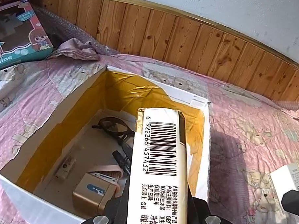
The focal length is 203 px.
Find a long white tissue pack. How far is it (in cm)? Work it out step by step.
Location: (156, 170)
Edges: (128, 191), (187, 195)
Apparent span = √((187 − 128)² + (195 − 191)²) = 59 px
True span ≈ 2.4 cm
Distance = focal length × true span ÷ apparent span = 203 × 2.4 ÷ 59 = 8.3 cm
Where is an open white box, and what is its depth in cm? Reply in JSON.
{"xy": [41, 206], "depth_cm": 16.7}
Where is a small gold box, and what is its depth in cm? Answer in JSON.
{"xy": [94, 195], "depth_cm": 26.0}
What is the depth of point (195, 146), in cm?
40.0
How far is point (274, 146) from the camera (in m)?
0.56
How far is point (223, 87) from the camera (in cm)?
77.0
